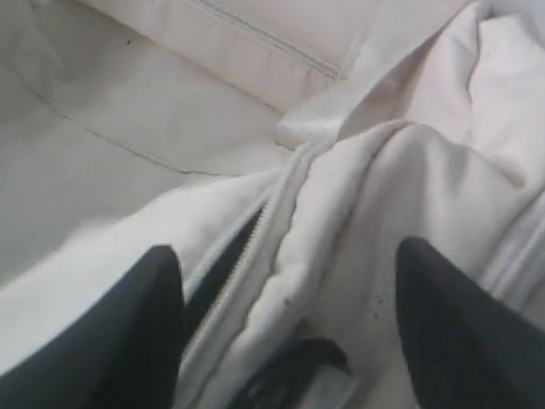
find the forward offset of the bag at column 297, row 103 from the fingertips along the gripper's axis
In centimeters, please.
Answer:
19.6
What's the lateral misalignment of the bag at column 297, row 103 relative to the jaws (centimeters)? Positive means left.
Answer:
-1.2
